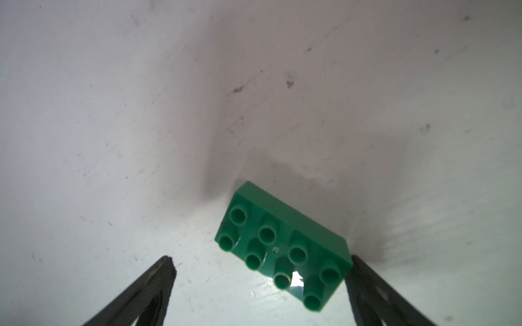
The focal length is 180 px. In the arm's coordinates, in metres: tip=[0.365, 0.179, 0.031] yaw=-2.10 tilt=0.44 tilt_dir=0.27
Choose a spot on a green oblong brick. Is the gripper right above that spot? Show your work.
Green oblong brick: at (282, 251)
Spot straight below the gripper: (260, 265)
Gap right in the picture: about 0.010 m
Gap up in the picture: about 0.008 m
Picture right, in the arm's axes = (cos(yaw), sin(yaw)) = (cos(-2.10), sin(-2.10)) = (-0.505, -0.863)
Picture up, in the arm's axes = (-sin(yaw), cos(yaw)) = (0.863, -0.505)
Move = gap right * picture right + gap up * picture up = 0.010 * (-0.505, -0.863) + 0.008 * (0.863, -0.505) = (0.002, -0.013) m
New position = tip + move = (0.365, 0.179) + (0.002, -0.013) = (0.367, 0.166) m
Length of the move = sqrt(0.002^2 + (-0.013)^2) = 0.013 m
Lined up (within 0.02 m)? 0.013 < 0.02, so yes
